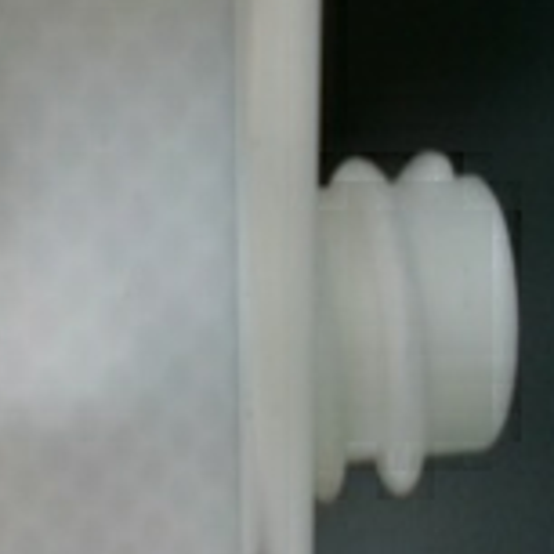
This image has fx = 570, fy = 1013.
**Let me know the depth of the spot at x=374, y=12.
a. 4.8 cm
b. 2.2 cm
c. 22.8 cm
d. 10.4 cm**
d

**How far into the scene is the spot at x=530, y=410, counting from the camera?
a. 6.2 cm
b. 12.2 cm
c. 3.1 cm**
b

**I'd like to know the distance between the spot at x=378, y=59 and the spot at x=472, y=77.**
1.8 cm

